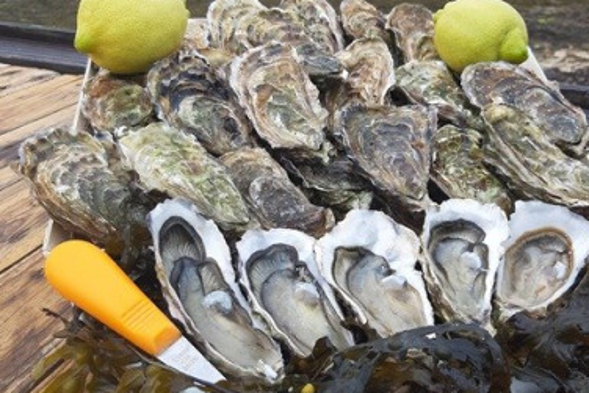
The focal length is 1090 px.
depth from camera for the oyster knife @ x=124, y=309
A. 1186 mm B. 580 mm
B
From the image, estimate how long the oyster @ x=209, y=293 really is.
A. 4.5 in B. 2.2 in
A
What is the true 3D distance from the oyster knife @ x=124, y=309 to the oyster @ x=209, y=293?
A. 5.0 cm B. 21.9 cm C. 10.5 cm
A
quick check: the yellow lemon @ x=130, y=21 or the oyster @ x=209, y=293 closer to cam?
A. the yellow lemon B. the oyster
B
